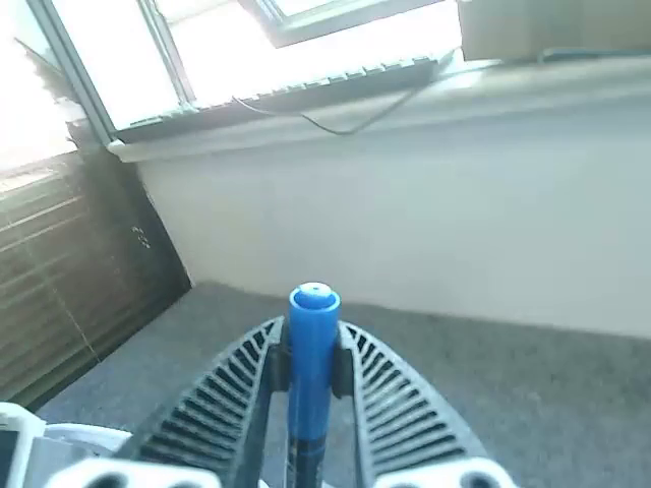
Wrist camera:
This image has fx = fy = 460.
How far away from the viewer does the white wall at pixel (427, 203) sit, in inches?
About 19.6 inches.
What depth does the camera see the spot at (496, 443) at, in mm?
Looks like 393 millimeters.
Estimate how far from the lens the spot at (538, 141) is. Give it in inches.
About 15.9 inches.
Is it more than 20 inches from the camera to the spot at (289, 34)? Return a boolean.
true
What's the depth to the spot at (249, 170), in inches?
About 23.9 inches from the camera.
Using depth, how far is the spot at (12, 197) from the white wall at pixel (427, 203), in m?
Looks like 0.556 meters.
